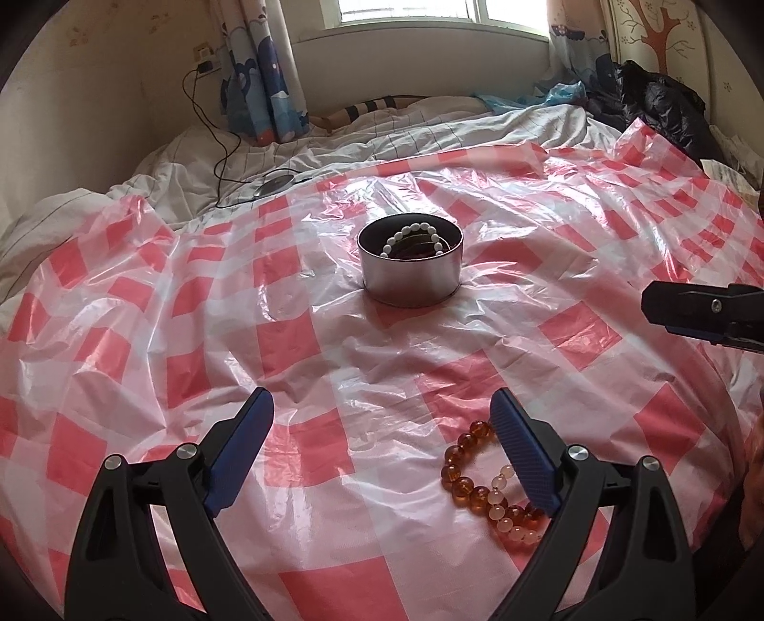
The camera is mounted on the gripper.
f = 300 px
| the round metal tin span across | 3.5 inches. |
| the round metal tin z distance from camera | 9.2 inches. |
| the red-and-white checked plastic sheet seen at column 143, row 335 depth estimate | 9.7 inches. |
